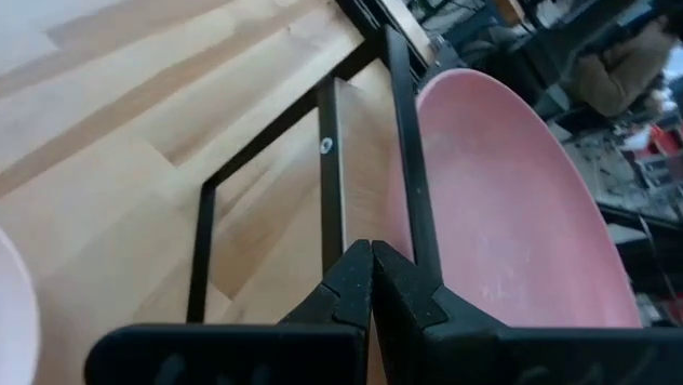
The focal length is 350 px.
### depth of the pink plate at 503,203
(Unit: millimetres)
213 millimetres.

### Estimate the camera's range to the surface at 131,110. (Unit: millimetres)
232 millimetres.

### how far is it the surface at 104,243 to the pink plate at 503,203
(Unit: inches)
9.3 inches.

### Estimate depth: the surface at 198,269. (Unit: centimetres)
22.7 centimetres.

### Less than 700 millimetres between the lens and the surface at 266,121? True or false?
True.

